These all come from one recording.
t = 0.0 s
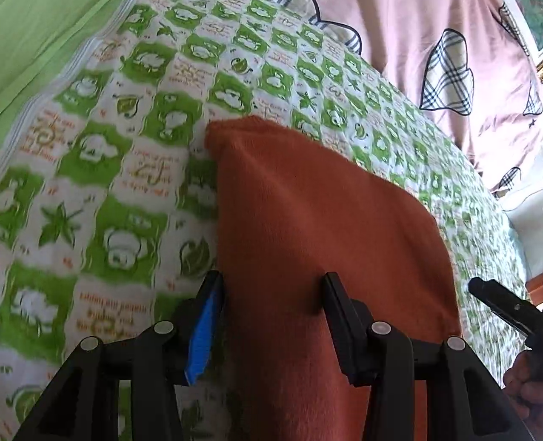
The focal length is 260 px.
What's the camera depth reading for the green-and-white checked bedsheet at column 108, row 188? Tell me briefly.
About 13.0 centimeters from the camera.
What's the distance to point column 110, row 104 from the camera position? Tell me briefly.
Approximately 14.6 centimeters.
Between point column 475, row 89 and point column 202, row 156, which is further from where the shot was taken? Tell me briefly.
Probably point column 475, row 89.
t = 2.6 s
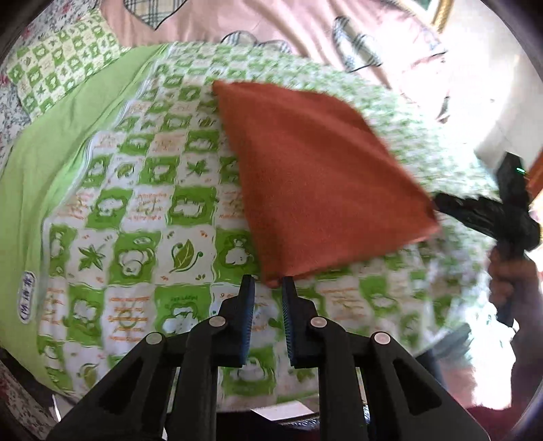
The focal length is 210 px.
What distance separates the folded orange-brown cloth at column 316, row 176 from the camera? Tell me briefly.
Maybe 19.3 centimeters.
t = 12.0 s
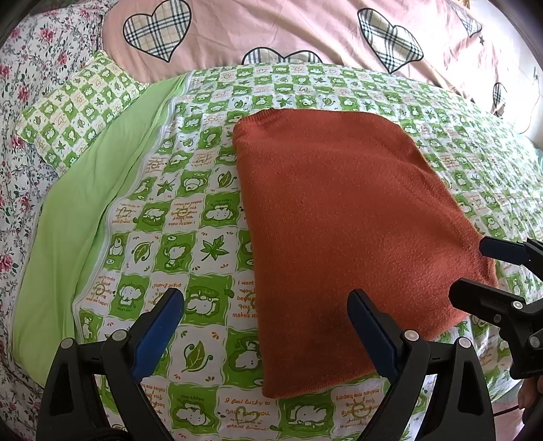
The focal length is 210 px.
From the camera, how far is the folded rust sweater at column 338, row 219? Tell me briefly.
About 17.7 centimeters from the camera.
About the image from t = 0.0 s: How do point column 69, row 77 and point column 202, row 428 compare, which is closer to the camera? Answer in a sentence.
Point column 202, row 428 is in front.
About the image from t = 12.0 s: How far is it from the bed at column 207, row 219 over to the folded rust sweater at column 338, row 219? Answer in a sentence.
It's about 13.2 centimeters.
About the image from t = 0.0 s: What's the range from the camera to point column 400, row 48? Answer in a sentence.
It's 36.7 centimeters away.
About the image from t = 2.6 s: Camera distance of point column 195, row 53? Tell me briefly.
Close to 36.3 centimeters.
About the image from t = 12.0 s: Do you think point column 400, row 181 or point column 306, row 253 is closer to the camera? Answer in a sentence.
That would be point column 306, row 253.
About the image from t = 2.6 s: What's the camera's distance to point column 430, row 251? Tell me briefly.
22.4 centimeters, roughly.
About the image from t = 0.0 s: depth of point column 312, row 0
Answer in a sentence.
It's roughly 30.8 centimeters from the lens.
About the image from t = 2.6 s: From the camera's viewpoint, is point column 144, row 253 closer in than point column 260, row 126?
Yes.
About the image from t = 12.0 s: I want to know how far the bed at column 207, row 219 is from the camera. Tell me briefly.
Estimated at 22.0 centimeters.
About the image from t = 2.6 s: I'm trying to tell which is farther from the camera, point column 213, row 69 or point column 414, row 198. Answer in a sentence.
The more distant is point column 213, row 69.
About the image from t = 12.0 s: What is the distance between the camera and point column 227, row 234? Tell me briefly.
Around 20.8 centimeters.
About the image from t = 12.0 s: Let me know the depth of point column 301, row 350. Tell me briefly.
Roughly 12.0 centimeters from the viewpoint.
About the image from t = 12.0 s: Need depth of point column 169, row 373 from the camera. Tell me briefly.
Estimated at 12.4 centimeters.
